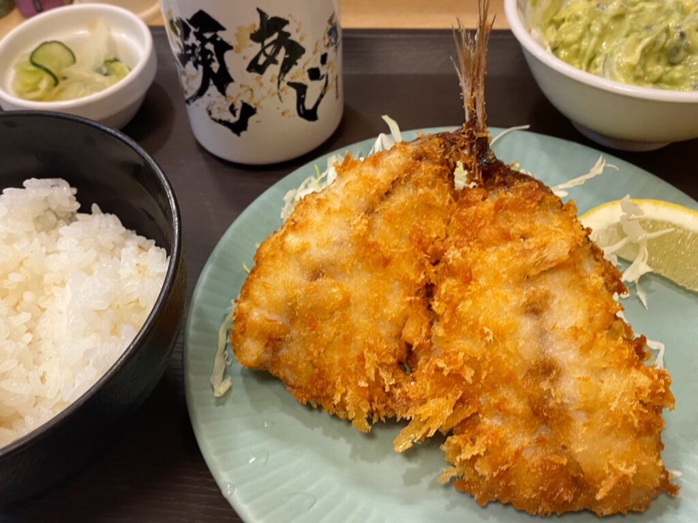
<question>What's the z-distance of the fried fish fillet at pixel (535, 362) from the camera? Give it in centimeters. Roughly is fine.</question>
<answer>29 centimeters</answer>
